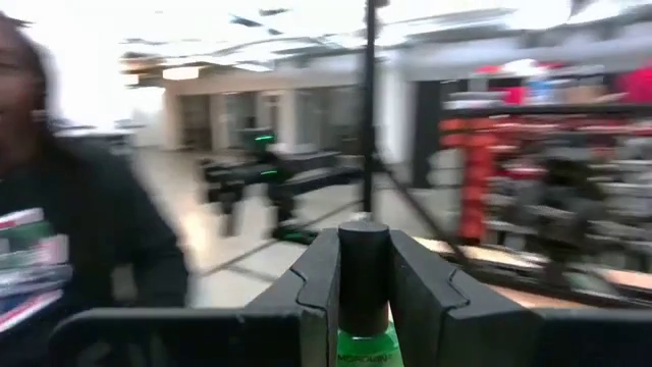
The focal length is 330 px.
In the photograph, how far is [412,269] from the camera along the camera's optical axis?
0.075m

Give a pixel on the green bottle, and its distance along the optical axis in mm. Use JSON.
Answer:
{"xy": [364, 346], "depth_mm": 90}

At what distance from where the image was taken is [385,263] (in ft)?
0.309

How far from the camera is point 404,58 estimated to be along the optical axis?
15.081 ft

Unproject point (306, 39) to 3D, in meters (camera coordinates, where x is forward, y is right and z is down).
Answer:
(4.827, -0.287, -2.160)

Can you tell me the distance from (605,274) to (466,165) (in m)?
2.161

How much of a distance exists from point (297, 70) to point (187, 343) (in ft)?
17.175

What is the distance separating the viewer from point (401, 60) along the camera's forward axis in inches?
181.78

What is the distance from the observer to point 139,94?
4870mm

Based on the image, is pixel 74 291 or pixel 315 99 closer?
pixel 74 291

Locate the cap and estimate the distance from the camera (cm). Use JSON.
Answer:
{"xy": [364, 267], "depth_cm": 9.2}

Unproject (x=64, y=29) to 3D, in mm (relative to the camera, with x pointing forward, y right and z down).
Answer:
(4125, -3300, -1987)

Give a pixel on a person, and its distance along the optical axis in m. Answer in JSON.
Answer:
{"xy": [70, 204], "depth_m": 0.528}

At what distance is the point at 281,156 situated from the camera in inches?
32.85

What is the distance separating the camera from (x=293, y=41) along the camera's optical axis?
15.808 ft

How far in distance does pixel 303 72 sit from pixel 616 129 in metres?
3.954

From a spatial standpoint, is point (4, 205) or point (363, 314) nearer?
point (363, 314)

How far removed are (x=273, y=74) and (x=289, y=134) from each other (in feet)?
3.008

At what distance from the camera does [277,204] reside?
86.3 centimetres

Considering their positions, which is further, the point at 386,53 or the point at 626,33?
the point at 386,53
